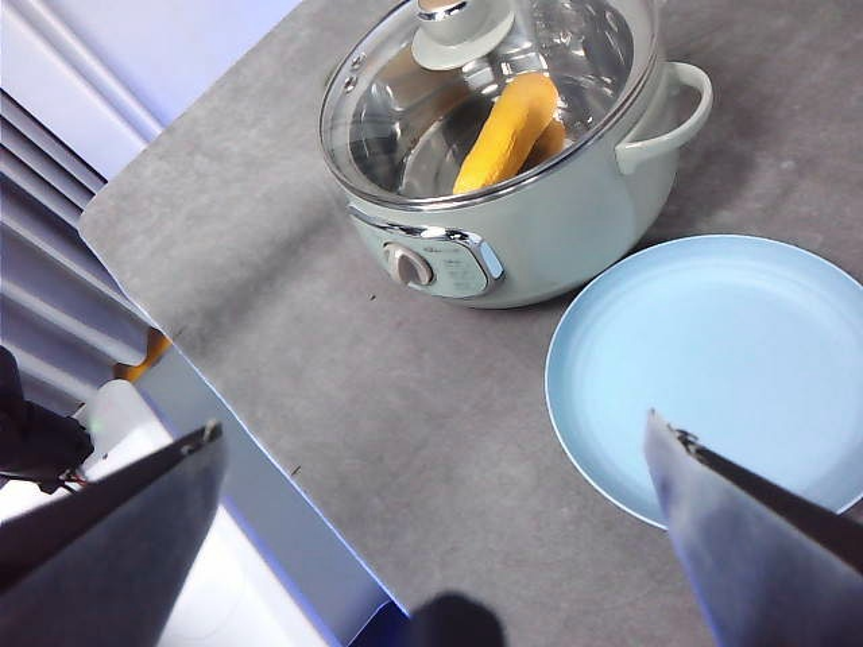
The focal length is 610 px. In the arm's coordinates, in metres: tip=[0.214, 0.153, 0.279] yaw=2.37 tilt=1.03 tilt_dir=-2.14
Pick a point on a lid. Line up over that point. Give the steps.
Lid: at (538, 55)
Spot straight below the gripper: (588, 635)
Error right in the image ~ 0.027 m (measured in the arm's xy plane; from this camera angle, the point appears left of the landing spot)
Error up in the image ~ 0.391 m
Image right, in the arm's axes = (cos(yaw), sin(yaw)) = (cos(2.37), sin(2.37)) = (-0.717, 0.697)
Image up, in the arm's axes = (-sin(yaw), cos(yaw)) = (-0.697, -0.717)
Move = error right * image right + error up * image up = 0.027 * (-0.717, 0.697) + 0.391 * (-0.697, -0.717) = (-0.292, -0.262) m
Goal = tip + move = (0.214, 0.153) + (-0.292, -0.262) = (-0.078, -0.109) m
Length of the move = sqrt((-0.292)**2 + (-0.262)**2) = 0.392 m
Lined up before the move (within 0.02 m)? 0.392 >= 0.02, so no
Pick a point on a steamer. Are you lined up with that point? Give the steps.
Steamer: at (538, 229)
Spot straight below the gripper: (588, 635)
Error right in the image ~ 0.011 m (measured in the arm's xy plane; from this camera angle, the point appears left of the landing spot)
Error up in the image ~ 0.211 m
Image right, in the arm's axes = (cos(yaw), sin(yaw)) = (cos(2.37), sin(2.37)) = (-0.717, 0.697)
Image up, in the arm's axes = (-sin(yaw), cos(yaw)) = (-0.697, -0.717)
Move = error right * image right + error up * image up = 0.011 * (-0.717, 0.697) + 0.211 * (-0.697, -0.717) = (-0.155, -0.144) m
Goal = tip + move = (0.214, 0.153) + (-0.155, -0.144) = (0.059, 0.009) m
Length of the move = sqrt((-0.155)**2 + (-0.144)**2) = 0.212 m
Lined up (within 0.02 m)? 0.212 >= 0.02, so no
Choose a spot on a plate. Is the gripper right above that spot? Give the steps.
Plate: at (715, 378)
Spot straight below the gripper: (588, 635)
Error right in the image ~ 0.100 m
Error up in the image ~ 0.139 m
Image right, in the arm's axes = (cos(yaw), sin(yaw)) = (cos(2.37), sin(2.37)) = (-0.717, 0.697)
Image up, in the arm's axes = (-sin(yaw), cos(yaw)) = (-0.697, -0.717)
Move = error right * image right + error up * image up = 0.100 * (-0.717, 0.697) + 0.139 * (-0.697, -0.717) = (-0.169, -0.030) m
Goal = tip + move = (0.214, 0.153) + (-0.169, -0.030) = (0.045, 0.123) m
Length of the move = sqrt((-0.169)**2 + (-0.030)**2) = 0.172 m
Lined up (within 0.02 m)? 0.172 >= 0.02, so no
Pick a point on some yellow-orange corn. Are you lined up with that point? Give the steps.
Yellow-orange corn: at (506, 135)
Spot straight below the gripper: (588, 635)
Error right in the image ~ -0.005 m
Error up in the image ~ 0.313 m
Image right, in the arm's axes = (cos(yaw), sin(yaw)) = (cos(2.37), sin(2.37)) = (-0.717, 0.697)
Image up, in the arm's axes = (-sin(yaw), cos(yaw)) = (-0.697, -0.717)
Move = error right * image right + error up * image up = -0.005 * (-0.717, 0.697) + 0.313 * (-0.697, -0.717) = (-0.215, -0.228) m
Goal = tip + move = (0.214, 0.153) + (-0.215, -0.228) = (-0.001, -0.075) m
Length of the move = sqrt((-0.215)**2 + (-0.228)**2) = 0.313 m
Lined up (within 0.02 m)? 0.313 >= 0.02, so no
